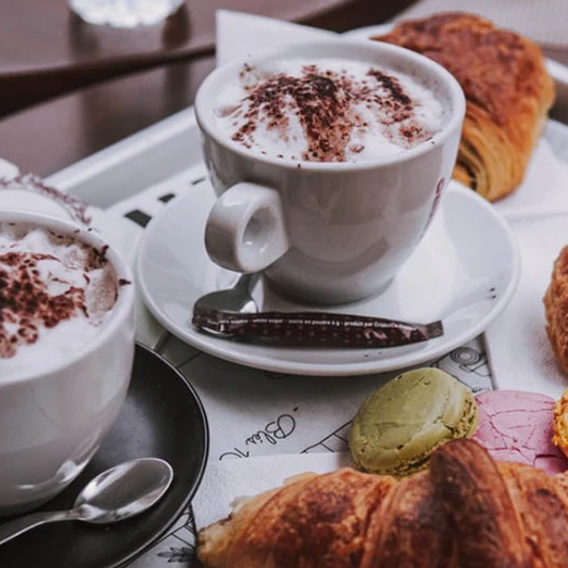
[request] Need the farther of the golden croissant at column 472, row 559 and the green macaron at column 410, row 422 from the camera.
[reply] Farther: the green macaron
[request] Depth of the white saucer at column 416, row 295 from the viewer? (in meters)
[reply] Approximately 0.571 m.
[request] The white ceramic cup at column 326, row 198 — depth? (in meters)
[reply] I'd say 0.508 m.
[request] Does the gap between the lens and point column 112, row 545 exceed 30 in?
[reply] no
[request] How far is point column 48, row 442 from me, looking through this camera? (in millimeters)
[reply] 436 mm.
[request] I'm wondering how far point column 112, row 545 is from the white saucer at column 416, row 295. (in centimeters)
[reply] ~17.3 cm
